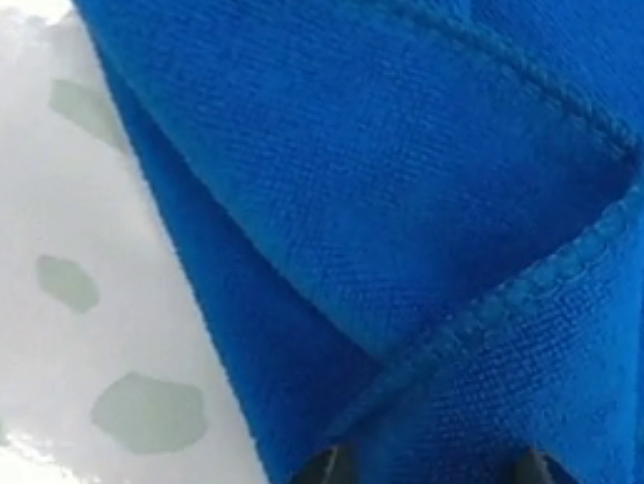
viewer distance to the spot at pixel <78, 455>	17.5 cm.
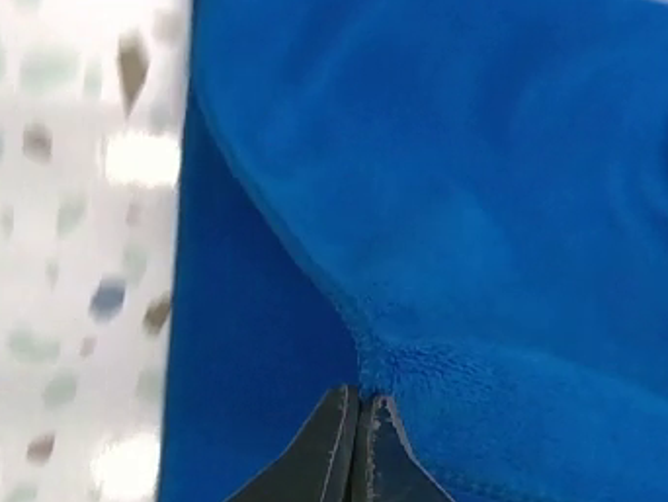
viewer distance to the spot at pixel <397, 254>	33.0 cm.
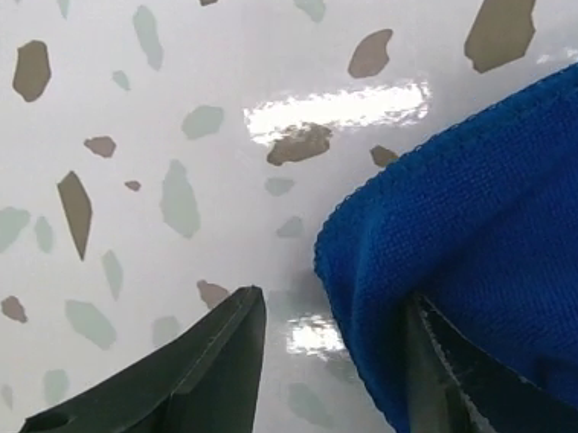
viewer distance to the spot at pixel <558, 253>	12.6 cm.
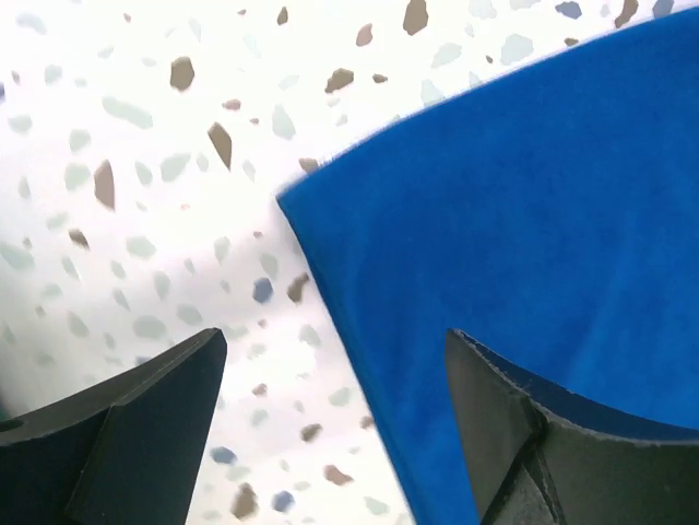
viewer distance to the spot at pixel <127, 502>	8.3 cm.
